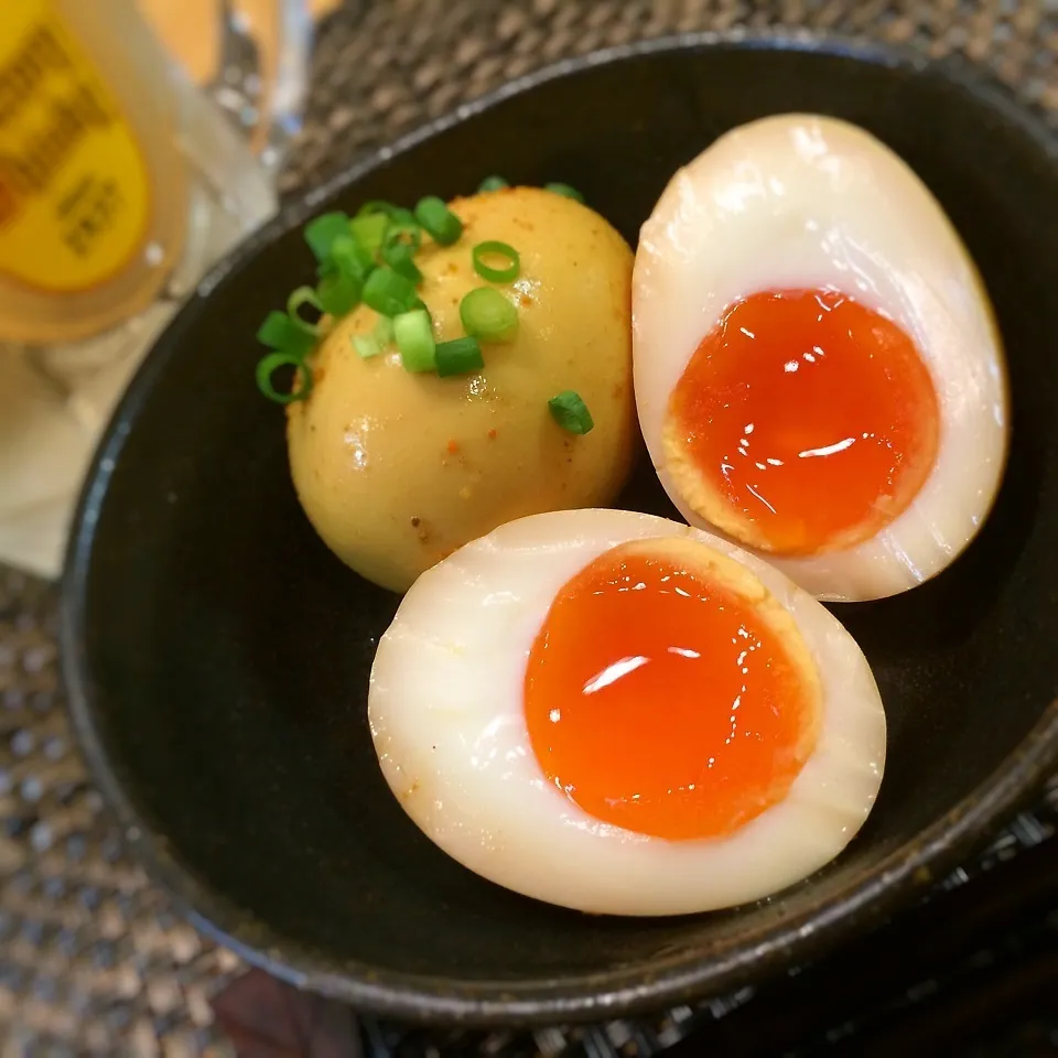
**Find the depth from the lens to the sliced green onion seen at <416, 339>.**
0.176 m

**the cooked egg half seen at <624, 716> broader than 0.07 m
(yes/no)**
no

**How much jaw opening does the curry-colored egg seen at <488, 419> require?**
0.049 m

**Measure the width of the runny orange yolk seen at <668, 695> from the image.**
0.032 m

